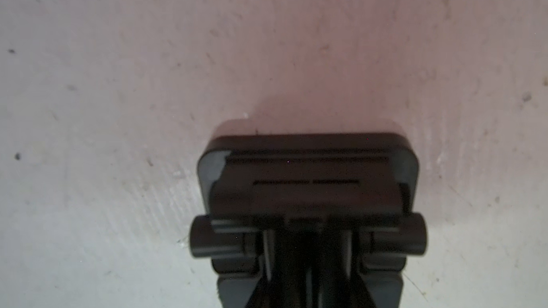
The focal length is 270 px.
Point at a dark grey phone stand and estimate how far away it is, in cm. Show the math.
Position in the image: (300, 178)
Edges: (192, 254), (420, 254)
Span in the image = 420 - 192 = 228 px
True span ≈ 6.9 cm
Distance = focal length * true span / span in the image = 270 * 6.9 / 228 = 8.2 cm
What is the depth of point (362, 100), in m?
0.086
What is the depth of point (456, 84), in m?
0.084
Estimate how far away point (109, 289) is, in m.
0.123
